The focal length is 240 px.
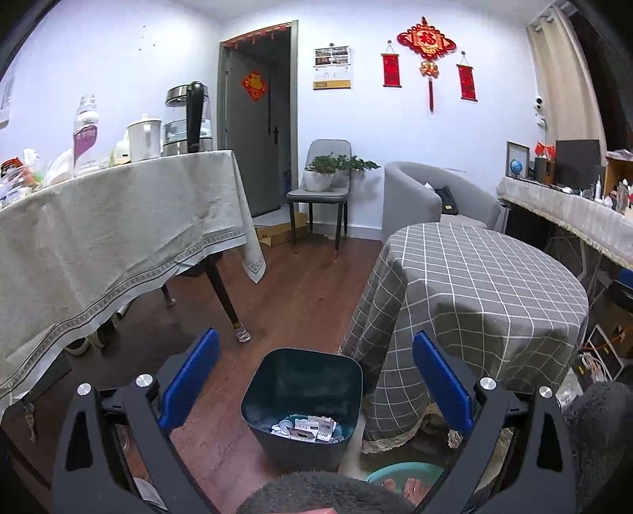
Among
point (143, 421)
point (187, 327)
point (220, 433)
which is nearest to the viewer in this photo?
point (143, 421)

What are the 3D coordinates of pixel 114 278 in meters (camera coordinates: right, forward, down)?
(-0.408, 0.369, 0.035)

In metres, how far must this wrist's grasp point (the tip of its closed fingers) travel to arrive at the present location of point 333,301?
1.093

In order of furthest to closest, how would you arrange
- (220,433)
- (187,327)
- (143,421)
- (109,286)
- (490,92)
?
1. (490,92)
2. (187,327)
3. (220,433)
4. (109,286)
5. (143,421)

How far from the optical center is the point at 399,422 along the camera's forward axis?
1.161 feet

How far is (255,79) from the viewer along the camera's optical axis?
2.149 m

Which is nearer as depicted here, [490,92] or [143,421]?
[143,421]

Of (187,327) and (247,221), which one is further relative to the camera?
(187,327)

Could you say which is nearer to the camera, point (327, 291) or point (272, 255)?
point (327, 291)

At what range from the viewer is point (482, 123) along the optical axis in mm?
1339

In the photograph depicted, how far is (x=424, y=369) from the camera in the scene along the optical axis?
0.315 feet

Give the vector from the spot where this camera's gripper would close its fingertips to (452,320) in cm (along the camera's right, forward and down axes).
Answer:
(19.1, 16.0, 4.7)

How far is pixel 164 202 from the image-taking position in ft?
1.489

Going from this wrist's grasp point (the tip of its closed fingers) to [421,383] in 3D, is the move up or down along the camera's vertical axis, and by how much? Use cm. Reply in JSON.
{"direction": "down", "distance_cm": 16.0}

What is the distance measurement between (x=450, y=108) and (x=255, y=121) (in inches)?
80.71

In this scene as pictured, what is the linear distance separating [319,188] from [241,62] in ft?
6.218

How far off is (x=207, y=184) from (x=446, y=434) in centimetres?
97.0

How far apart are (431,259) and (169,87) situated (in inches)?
88.29

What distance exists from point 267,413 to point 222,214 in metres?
0.555

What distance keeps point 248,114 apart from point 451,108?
2060mm

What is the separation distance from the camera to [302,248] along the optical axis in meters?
1.846

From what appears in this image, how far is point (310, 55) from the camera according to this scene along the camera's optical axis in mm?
1516

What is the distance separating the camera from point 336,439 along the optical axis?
1.752 feet

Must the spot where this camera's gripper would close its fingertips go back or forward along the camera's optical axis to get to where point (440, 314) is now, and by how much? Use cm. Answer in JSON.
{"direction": "forward", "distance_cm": 16.9}

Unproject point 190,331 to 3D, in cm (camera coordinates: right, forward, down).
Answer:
(-56.1, 97.0, 31.6)

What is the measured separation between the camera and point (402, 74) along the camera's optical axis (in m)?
1.394

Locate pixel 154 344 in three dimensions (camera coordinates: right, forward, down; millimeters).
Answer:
(-713, 865, 366)
